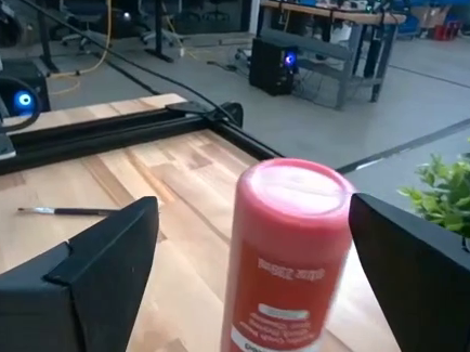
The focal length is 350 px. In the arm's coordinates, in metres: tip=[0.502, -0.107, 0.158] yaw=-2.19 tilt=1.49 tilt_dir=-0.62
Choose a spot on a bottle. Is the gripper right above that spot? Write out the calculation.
Bottle: pixel (287, 255)
Where the gripper would land: below the image
Gap right in the image ≈ 0.011 m
Gap up in the image ≈ 0.005 m
Image right, in the arm's axes = (cos(yaw), sin(yaw)) = (cos(-2.19), sin(-2.19)) = (-0.580, -0.814)
Image up, in the arm's axes = (-sin(yaw), cos(yaw)) = (0.814, -0.580)
Move = gap right · image right + gap up · image up = 0.011 · (-0.580, -0.814) + 0.005 · (0.814, -0.580) = (-0.002, -0.012) m
Goal = tip + move = (0.502, -0.107) + (-0.002, -0.012) = (0.500, -0.119) m
Length of the move = √((-0.002)² + (-0.012)²) = 0.012 m
Lined up (within 0.02 m)? 0.012 < 0.02, so yes
